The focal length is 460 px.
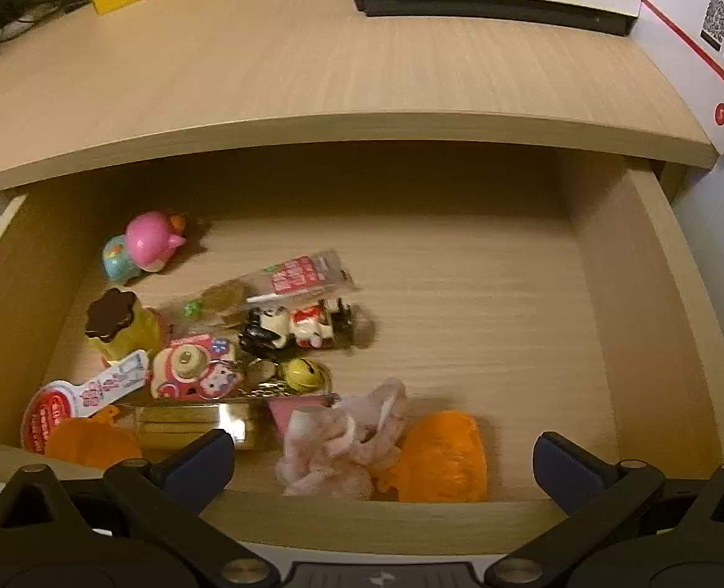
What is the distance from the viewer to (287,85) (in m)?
0.252

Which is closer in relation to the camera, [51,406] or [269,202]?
[51,406]

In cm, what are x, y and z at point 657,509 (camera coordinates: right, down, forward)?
(5.9, 4.2, 6.9)

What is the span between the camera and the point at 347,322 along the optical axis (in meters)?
0.306

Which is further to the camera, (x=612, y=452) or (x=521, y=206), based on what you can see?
(x=521, y=206)

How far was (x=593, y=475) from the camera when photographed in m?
0.087

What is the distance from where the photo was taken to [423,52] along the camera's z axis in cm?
26.1

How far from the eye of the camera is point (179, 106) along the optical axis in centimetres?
25.8

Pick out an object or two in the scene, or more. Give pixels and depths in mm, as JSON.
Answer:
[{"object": "desktop", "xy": [252, 69], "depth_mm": 271}]

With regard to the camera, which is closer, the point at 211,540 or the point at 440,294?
the point at 211,540

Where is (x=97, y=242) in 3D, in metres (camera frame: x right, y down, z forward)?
(-0.257, -0.053, 0.389)

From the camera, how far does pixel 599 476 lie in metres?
0.084

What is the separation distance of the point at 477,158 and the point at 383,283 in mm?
159

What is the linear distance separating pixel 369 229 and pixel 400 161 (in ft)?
0.273

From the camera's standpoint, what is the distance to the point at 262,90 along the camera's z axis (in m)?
0.253

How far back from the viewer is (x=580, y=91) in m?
0.227

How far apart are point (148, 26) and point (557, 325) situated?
0.485 m

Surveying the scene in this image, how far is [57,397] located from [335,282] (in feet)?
0.760
